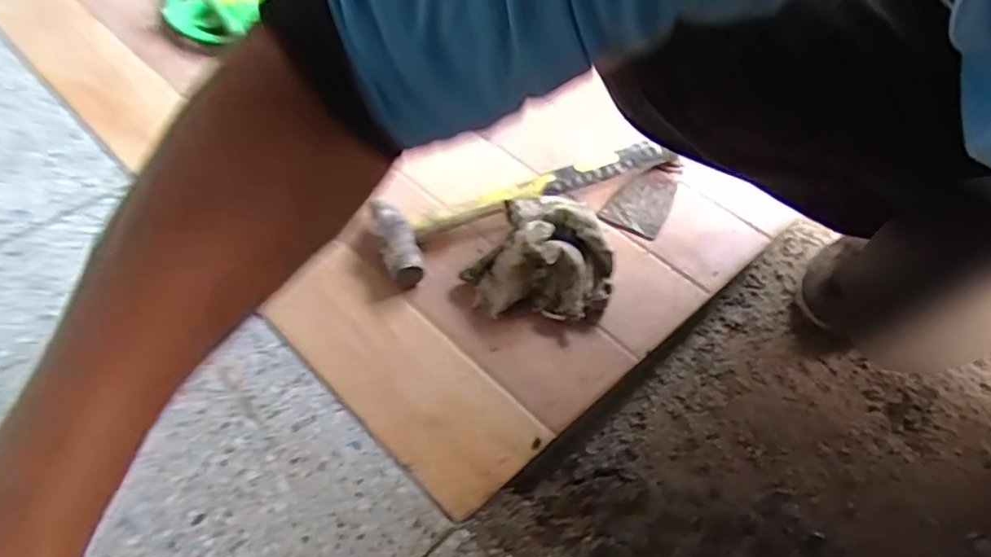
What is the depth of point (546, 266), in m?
0.533
